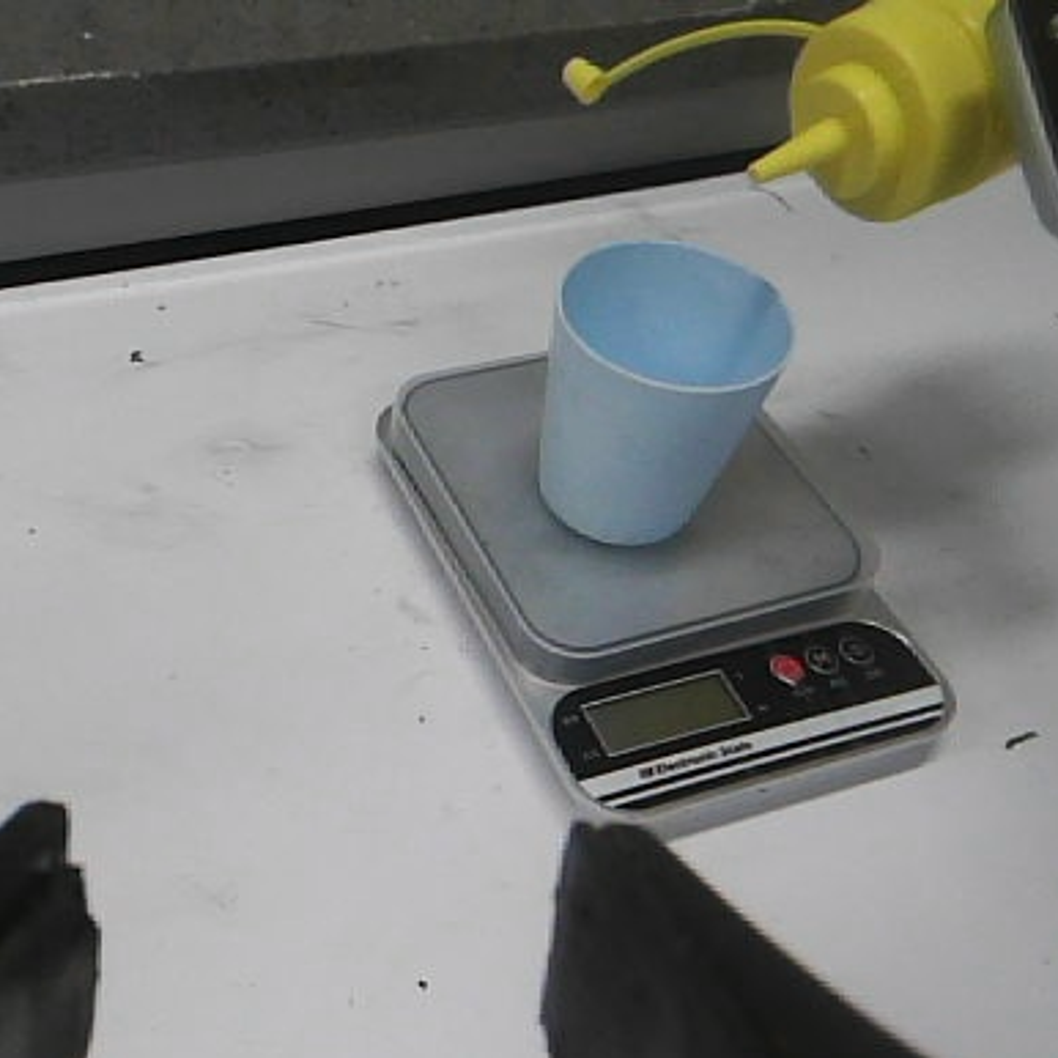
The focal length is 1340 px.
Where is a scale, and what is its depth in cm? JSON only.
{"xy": [716, 672], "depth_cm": 45.7}
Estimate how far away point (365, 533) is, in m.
0.517
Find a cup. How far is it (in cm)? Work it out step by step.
Location: (672, 341)
Opposite edges: (570, 528), (708, 254)
Size in the image = √((708 − 570)² + (528 − 254)²) = 307 px
Physical size ≈ 10.1 cm
Distance from the camera = focal length × physical size / size in the image = 1340 × 10.1 / 307 = 44.1 cm
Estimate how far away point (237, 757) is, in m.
0.444
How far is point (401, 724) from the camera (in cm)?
45.8
